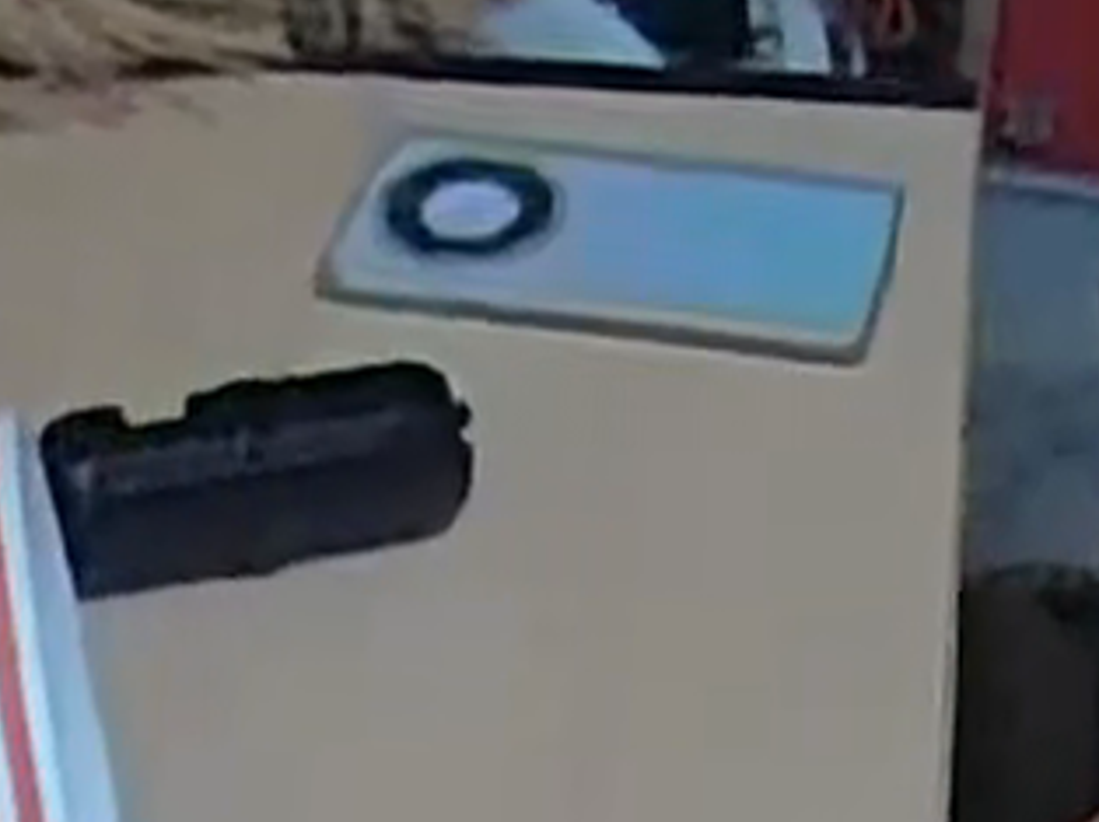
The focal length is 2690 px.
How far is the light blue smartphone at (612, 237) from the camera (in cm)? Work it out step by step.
Edge pixels: (352, 209), (891, 275)
Real size parallel to the image plane ≈ 16.5 cm
Apparent size = √((891 − 352)² + (275 − 209)²) = 543 px
Distance from the camera = focal length × real size ÷ apparent size = 2690 × 16.5 ÷ 543 = 81.7 cm
